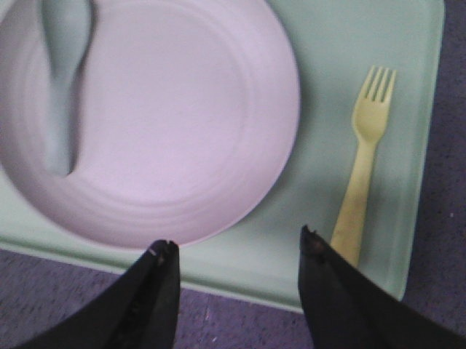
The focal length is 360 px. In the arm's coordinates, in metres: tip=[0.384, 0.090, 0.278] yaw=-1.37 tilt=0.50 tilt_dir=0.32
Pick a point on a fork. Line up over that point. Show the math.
Fork: pixel (371, 109)
Spot straight below the gripper: (251, 235)
Gap right in the image ≈ 0.094 m
Gap up in the image ≈ 0.094 m
Image right, in the arm's axes = (cos(yaw), sin(yaw)) = (cos(-1.37), sin(-1.37)) = (0.199, -0.980)
Image up, in the arm's axes = (-sin(yaw), cos(yaw)) = (0.980, 0.199)
Move = gap right * image right + gap up * image up = 0.094 * (0.199, -0.980) + 0.094 * (0.980, 0.199) = (0.111, -0.073) m
Target = tip + move = (0.384, 0.090) + (0.111, -0.073) = (0.495, 0.017) m
Distance to move = sqrt(0.111^2 + (-0.073)^2) = 0.133 m
Lined up before the move (within 0.02 m)? 0.133 >= 0.02, so no
